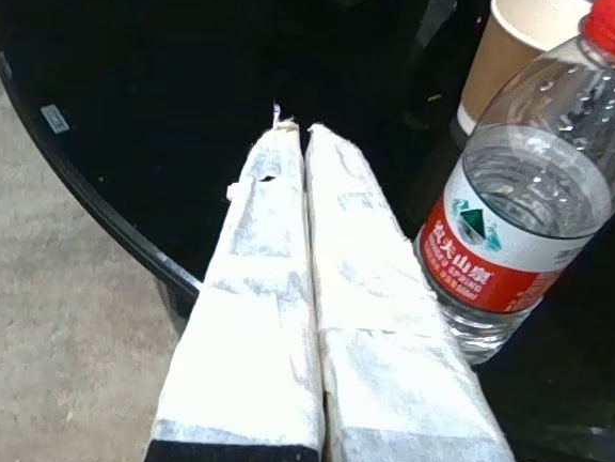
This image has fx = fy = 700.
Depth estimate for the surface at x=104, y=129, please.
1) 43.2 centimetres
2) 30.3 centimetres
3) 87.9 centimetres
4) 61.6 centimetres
1)
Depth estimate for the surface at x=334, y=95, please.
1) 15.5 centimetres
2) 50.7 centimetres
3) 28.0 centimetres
2)
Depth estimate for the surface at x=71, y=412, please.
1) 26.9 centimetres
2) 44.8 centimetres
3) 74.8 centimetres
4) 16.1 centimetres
3)
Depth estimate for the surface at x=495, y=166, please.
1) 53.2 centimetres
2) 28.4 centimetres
2)
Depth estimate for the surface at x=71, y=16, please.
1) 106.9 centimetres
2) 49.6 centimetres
2)
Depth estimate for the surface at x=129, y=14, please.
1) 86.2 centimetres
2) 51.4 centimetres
2)
